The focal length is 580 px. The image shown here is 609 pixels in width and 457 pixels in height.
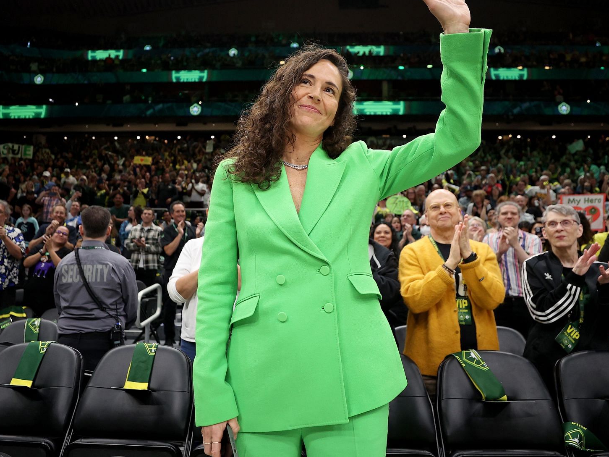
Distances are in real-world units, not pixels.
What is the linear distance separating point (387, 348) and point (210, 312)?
16.2 inches

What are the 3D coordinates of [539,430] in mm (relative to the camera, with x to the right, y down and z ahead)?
(1018, 872, 2530)

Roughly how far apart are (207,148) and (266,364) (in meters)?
20.4

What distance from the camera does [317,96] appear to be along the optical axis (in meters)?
1.43

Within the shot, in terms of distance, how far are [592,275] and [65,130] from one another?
25.7 meters

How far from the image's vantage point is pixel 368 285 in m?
1.32

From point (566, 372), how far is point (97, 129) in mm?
25228

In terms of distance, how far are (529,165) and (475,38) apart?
17721 millimetres

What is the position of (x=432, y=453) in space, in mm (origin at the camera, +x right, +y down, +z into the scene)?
(560, 980, 2545)

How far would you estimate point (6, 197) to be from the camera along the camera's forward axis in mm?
10631

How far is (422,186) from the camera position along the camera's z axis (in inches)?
450

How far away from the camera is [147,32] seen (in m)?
27.5

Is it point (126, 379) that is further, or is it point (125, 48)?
point (125, 48)

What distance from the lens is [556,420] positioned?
2541mm

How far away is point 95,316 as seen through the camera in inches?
142

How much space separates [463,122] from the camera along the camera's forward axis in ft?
4.32

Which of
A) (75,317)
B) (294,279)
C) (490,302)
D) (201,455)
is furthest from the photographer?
(75,317)

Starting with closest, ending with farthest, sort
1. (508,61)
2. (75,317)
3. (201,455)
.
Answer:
(201,455), (75,317), (508,61)

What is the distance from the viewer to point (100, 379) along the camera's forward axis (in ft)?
8.94

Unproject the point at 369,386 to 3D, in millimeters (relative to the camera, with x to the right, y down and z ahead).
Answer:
(140, 341, 1263)

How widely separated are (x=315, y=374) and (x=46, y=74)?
26776 mm

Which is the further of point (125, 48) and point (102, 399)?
point (125, 48)
